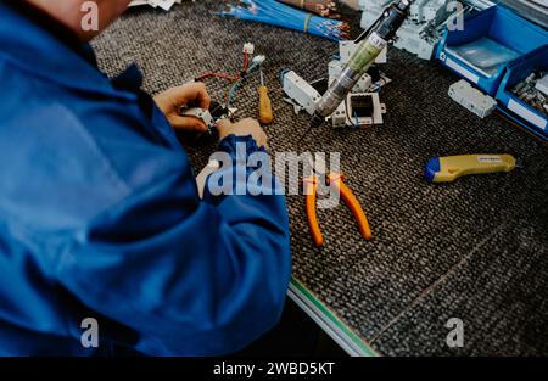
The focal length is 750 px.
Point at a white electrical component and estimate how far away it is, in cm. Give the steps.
Location: (359, 111)
Opposite edges: (330, 117), (384, 104)
Size in the image = √((384 - 330)² + (117 - 104)²) = 56 px
Real size ≈ 10.8 cm
Distance = focal length × real size / size in the image = 750 × 10.8 / 56 = 144.6 cm
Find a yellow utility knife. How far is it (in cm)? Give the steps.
Location: (467, 166)
Opposite edges: (425, 171), (514, 160)
Size in the image = √((514 - 425)² + (171 - 160)²) = 90 px
Real size ≈ 16.2 cm
Distance = focal length × real size / size in the image = 750 × 16.2 / 90 = 135.0 cm
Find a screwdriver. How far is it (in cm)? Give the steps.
Location: (264, 102)
Opposite edges: (261, 68), (267, 123)
Size in the image = √((267 - 261)² + (123 - 68)²) = 55 px
Real size ≈ 10.7 cm
Distance = focal length × real size / size in the image = 750 × 10.7 / 55 = 145.9 cm
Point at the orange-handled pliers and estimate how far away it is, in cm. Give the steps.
Location: (345, 197)
Opposite edges: (305, 183), (370, 235)
Size in the image = √((370 - 305)² + (235 - 183)²) = 83 px
Real size ≈ 14.7 cm
Distance = focal length × real size / size in the image = 750 × 14.7 / 83 = 132.8 cm
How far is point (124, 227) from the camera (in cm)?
96.7
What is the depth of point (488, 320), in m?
1.18
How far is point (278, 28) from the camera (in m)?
1.68
